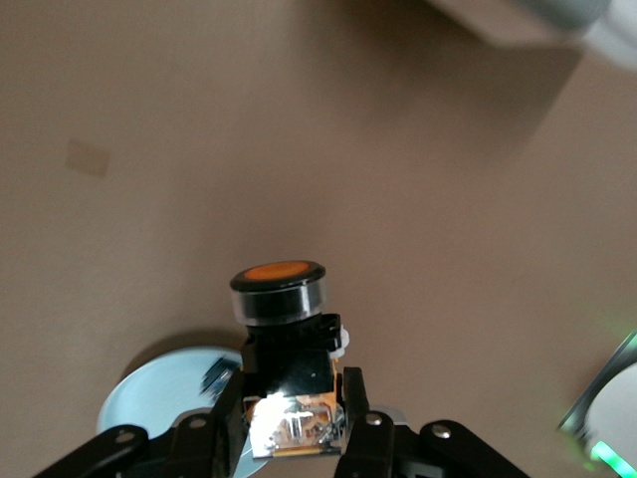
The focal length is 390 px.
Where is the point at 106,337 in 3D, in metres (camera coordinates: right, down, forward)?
(-0.199, 0.087, 0.355)

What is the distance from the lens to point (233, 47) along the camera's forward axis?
290 millimetres

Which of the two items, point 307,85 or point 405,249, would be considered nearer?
point 307,85

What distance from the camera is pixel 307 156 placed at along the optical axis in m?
0.330

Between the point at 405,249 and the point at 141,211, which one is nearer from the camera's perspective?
the point at 141,211

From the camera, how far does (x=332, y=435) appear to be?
0.139 meters

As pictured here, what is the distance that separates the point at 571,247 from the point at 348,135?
281mm

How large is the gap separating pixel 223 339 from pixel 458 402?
0.298 metres

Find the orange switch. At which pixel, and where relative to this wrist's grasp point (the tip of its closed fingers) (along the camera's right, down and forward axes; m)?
(281, 329), offset (-0.005, -0.030, -0.019)

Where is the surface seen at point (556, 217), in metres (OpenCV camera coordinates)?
(0.245, -0.027, 0.399)

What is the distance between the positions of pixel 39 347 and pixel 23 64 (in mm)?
238

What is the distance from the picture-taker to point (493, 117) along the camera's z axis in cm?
34.8

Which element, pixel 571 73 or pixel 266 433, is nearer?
pixel 266 433

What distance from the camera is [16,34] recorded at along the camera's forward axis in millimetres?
264

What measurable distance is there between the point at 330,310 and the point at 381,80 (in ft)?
0.716

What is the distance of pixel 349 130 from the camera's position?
1.079 ft

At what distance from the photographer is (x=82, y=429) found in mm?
386

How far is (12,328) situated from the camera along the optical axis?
1.102ft
